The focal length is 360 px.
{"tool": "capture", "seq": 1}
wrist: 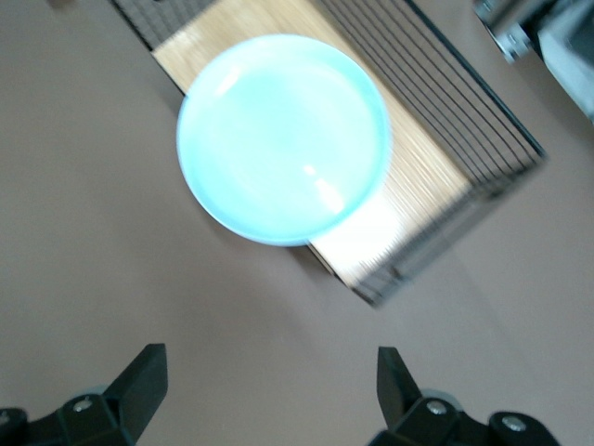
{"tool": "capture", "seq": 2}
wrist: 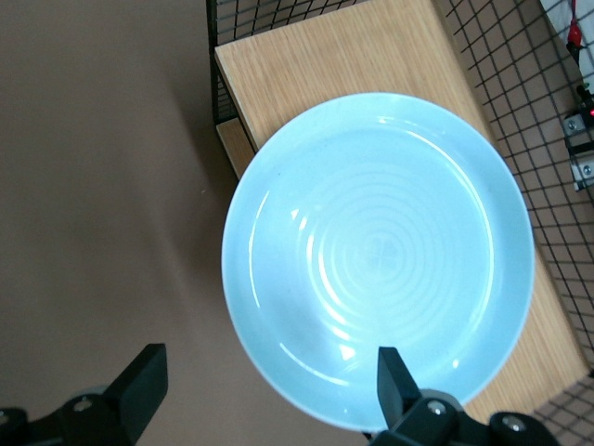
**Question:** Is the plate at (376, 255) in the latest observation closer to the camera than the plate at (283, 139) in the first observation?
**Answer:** Yes.

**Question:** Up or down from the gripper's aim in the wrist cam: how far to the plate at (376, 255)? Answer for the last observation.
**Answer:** Up by 0.036 m.

